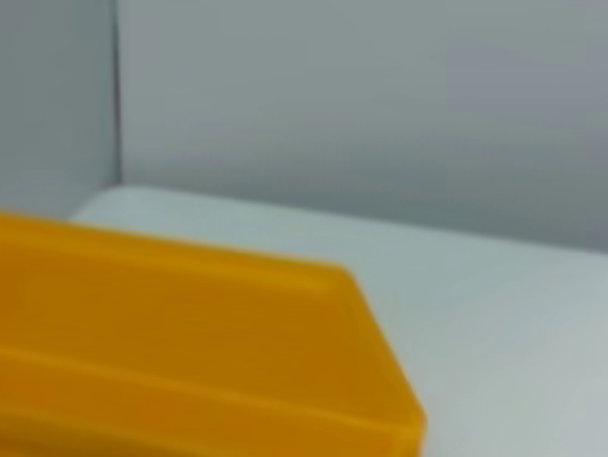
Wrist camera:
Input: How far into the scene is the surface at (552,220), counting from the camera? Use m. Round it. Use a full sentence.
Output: Looking through the camera, the surface at (552,220) is about 0.93 meters away.
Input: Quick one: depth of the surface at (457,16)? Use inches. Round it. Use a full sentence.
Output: The distance from the camera to the surface at (457,16) is 34 inches.
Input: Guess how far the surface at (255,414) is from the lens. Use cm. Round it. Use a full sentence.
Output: The camera is separated from the surface at (255,414) by 54 centimeters.
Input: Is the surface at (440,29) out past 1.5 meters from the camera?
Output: no
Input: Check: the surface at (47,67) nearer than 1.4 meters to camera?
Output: yes
